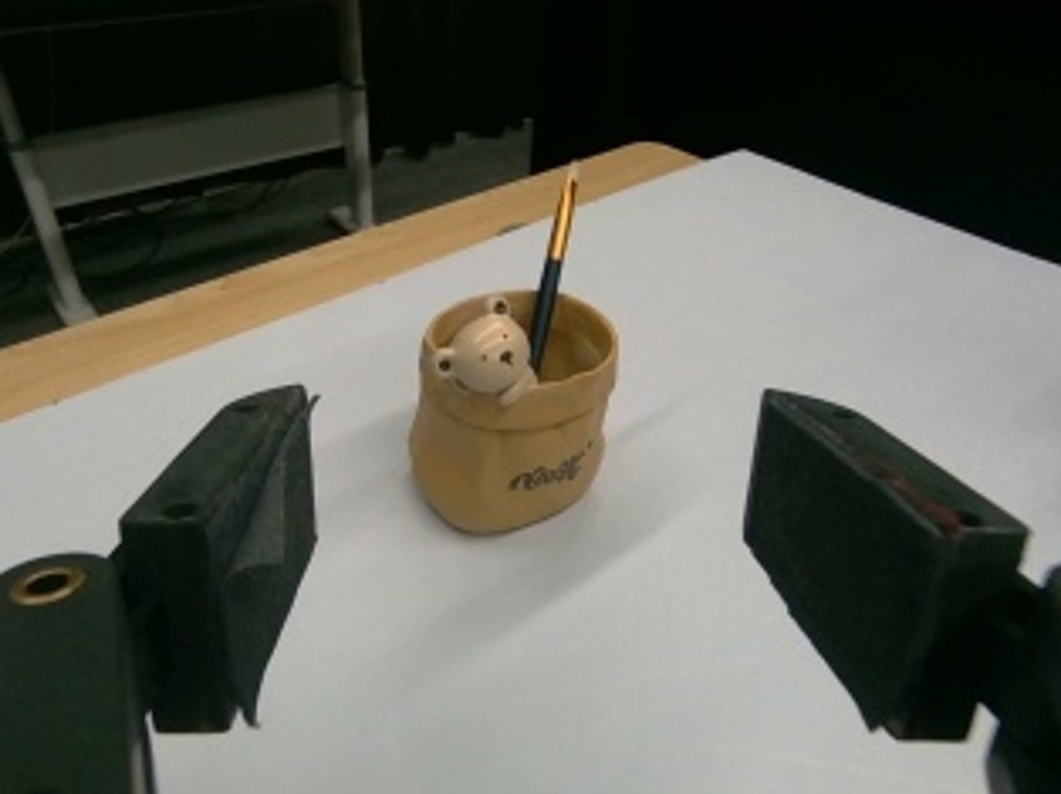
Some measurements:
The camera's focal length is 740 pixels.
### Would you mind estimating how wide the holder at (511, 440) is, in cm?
7.3

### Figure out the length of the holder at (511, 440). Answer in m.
0.105

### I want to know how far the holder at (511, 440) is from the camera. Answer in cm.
27.9

